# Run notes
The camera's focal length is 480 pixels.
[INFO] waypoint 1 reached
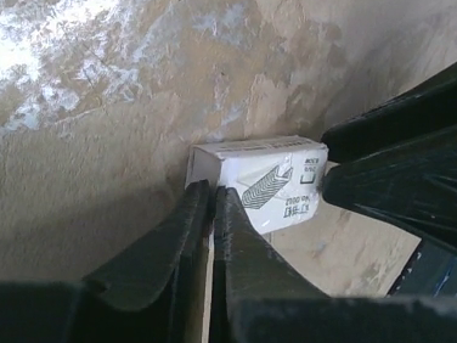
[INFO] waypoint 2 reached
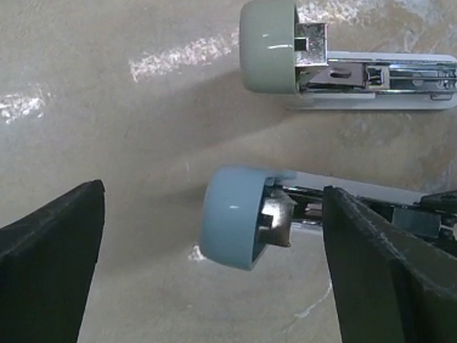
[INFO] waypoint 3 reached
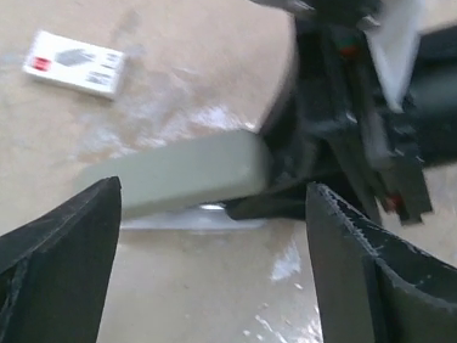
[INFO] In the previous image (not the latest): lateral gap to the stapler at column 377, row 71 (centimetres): 7.6 right
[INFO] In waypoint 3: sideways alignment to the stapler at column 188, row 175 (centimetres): 1.4 left
